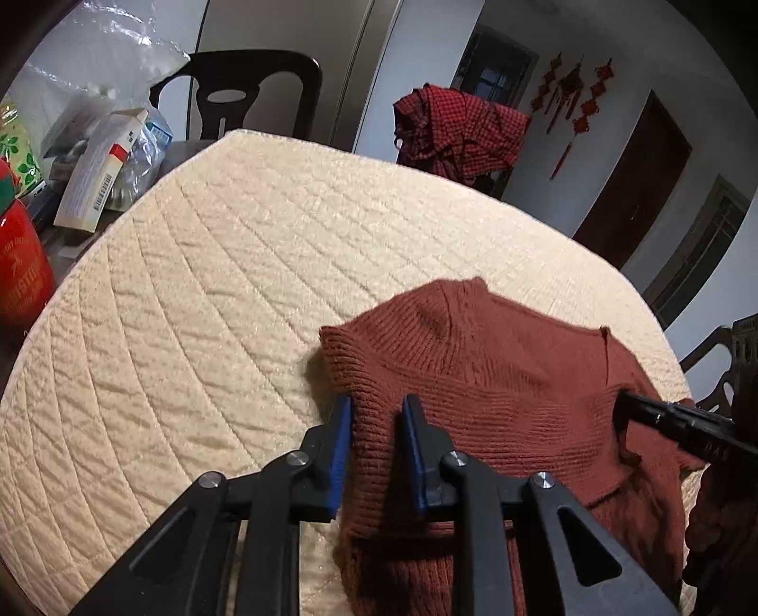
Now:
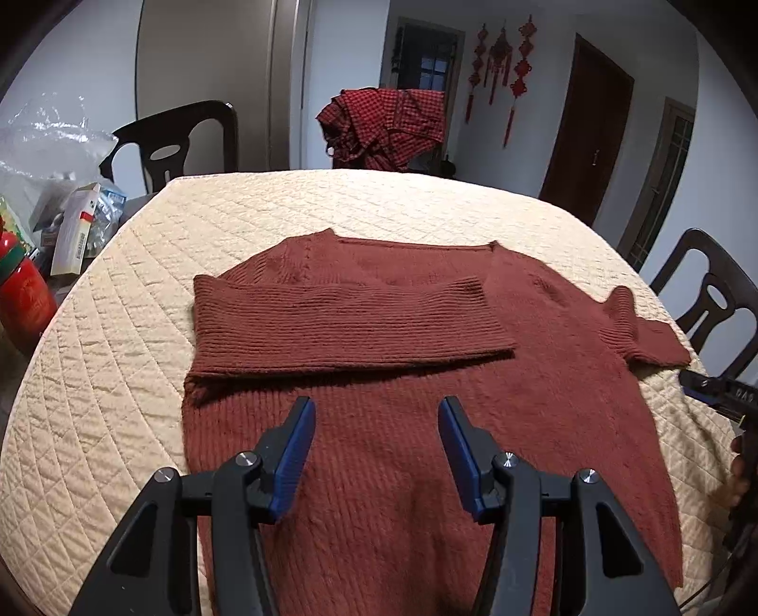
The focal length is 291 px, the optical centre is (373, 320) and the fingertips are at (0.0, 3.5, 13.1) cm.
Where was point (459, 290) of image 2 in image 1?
[609, 405]
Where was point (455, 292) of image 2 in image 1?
[607, 408]
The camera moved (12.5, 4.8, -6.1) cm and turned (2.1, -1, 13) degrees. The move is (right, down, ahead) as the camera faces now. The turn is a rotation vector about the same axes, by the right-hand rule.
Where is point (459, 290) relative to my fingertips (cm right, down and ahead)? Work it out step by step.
In image 1: (609, 405)
Lens distortion: too large to triangulate
Estimated depth ≈ 22.8 cm
Right of the camera ≈ 7.0 cm
Down from the camera ≈ -2.5 cm
From the fingertips = (right, down, depth) - fingertips = (7.0, -2.5, 22.8) - (0.0, 3.5, 13.1) = (7.0, -6.0, 9.7) cm
Between the fingers? no
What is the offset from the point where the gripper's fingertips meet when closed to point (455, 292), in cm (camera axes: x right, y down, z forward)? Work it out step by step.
In image 1: (607, 408)
Lens distortion: too large to triangulate
Estimated depth ≈ 22.7 cm
Right of the camera ≈ 6.6 cm
Down from the camera ≈ -2.3 cm
From the fingertips = (right, down, depth) - fingertips = (6.6, -2.3, 22.7) - (0.0, 3.5, 13.1) = (6.6, -5.8, 9.6) cm
Between the fingers? no
